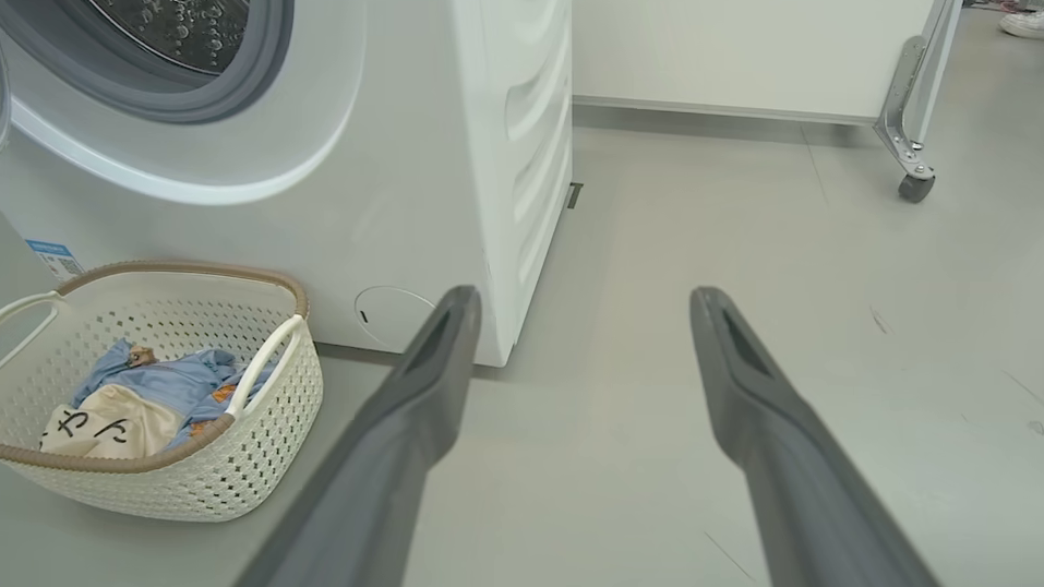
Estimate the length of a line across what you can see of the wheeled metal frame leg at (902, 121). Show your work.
Physical size ≈ 25.9 cm
Endpoints: (898, 57), (907, 198)
Apparent size = √((907 - 898)² + (198 - 57)²) = 141 px
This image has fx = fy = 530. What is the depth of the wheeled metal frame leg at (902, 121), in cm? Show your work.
Depth = focal length · physical size / apparent size = 530 · 25.9 / 141 = 97.4 cm
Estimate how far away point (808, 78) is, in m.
0.985
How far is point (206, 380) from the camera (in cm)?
57.0
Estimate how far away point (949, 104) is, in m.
1.263
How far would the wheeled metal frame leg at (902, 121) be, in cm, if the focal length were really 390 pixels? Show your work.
Depth = focal length · physical size / apparent size = 390 · 25.9 / 141 = 71.6 cm
